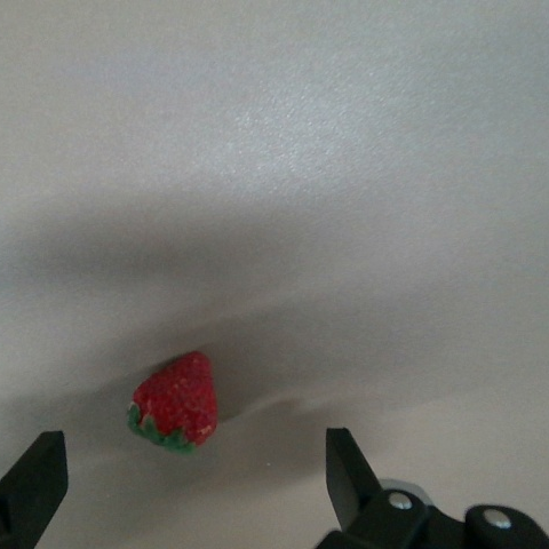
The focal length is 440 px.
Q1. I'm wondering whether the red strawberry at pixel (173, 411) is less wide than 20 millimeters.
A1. no

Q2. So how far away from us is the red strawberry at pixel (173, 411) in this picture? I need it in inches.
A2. ~6.1 inches

